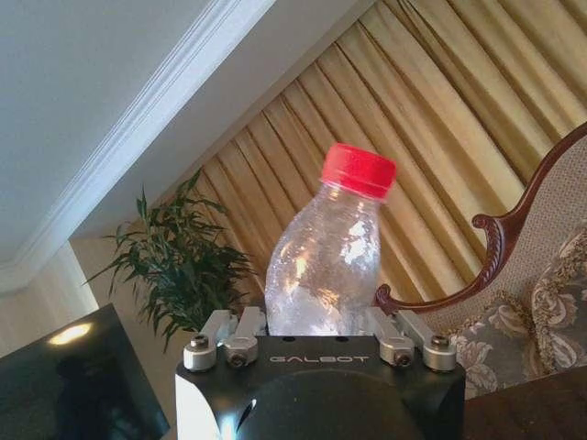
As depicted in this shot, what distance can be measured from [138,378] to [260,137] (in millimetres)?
1860

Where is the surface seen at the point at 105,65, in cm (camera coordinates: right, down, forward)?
(-91.7, -78.5, 177.8)

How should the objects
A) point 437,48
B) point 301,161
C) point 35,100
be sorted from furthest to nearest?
1. point 301,161
2. point 437,48
3. point 35,100

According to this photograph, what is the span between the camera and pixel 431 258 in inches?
86.65

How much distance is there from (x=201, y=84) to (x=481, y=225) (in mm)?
1553

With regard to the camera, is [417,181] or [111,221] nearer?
[417,181]

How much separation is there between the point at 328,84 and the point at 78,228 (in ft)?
6.802

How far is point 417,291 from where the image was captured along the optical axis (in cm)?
226.8

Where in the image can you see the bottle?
(330, 258)

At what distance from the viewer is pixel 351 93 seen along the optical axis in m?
2.339

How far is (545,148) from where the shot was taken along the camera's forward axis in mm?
1886

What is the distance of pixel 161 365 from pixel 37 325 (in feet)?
4.025

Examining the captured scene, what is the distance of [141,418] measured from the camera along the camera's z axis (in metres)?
2.222

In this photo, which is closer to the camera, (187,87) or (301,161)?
(187,87)

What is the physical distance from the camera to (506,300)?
1.385 meters

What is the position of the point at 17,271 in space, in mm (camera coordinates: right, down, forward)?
(-2313, 423, 3027)

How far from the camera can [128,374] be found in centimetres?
228.8

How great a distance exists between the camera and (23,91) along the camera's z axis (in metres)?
1.662
